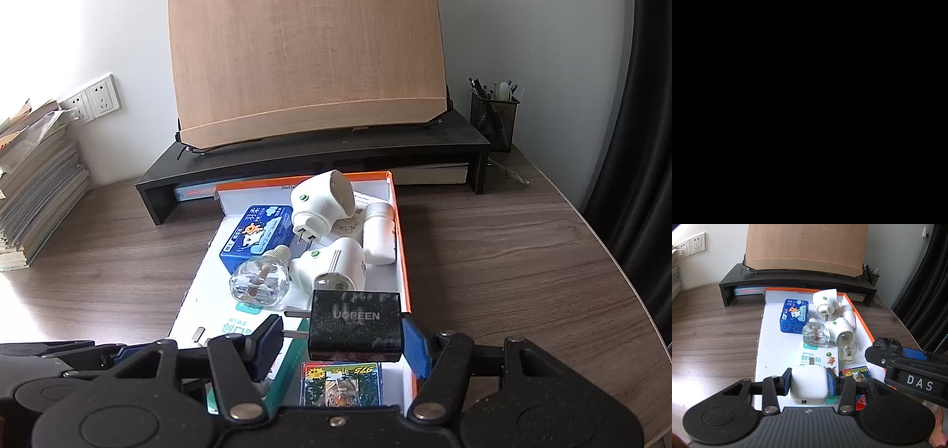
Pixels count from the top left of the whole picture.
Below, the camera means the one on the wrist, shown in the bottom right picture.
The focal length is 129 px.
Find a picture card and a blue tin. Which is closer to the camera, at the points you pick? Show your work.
Picture card: pixel (856, 373), depth ≈ 21.2 cm
Blue tin: pixel (794, 318), depth ≈ 26.0 cm
Depths: 21.2 < 26.0
Closer to the camera: picture card
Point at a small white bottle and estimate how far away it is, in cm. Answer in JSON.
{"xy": [848, 315], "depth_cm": 29.1}
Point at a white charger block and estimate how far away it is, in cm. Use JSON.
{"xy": [808, 387], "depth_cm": 12.0}
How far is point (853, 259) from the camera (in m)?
0.35
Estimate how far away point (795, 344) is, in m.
0.26
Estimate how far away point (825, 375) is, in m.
0.13
